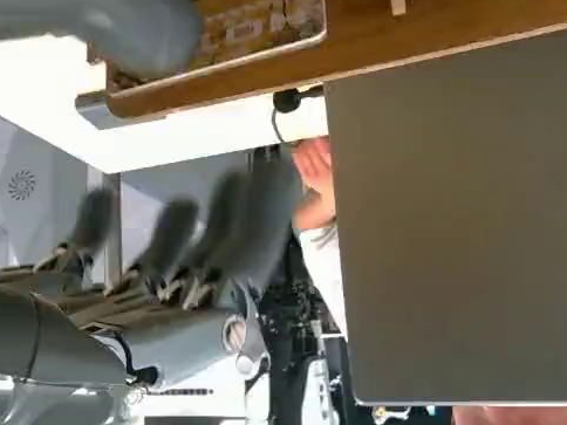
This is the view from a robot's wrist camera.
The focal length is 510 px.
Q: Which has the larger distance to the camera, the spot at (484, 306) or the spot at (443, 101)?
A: The spot at (443, 101)
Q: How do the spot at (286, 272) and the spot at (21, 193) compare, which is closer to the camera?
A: The spot at (21, 193)
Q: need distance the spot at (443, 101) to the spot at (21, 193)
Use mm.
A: 1411mm
